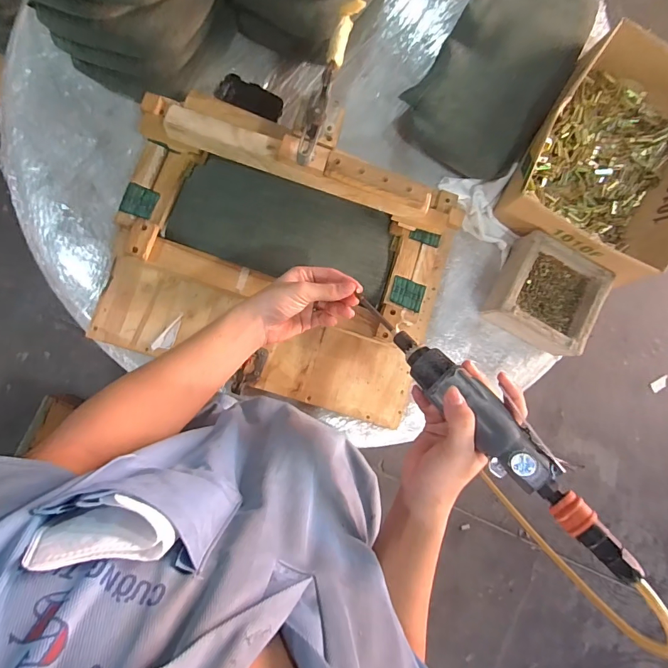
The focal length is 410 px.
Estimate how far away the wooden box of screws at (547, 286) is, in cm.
73.6
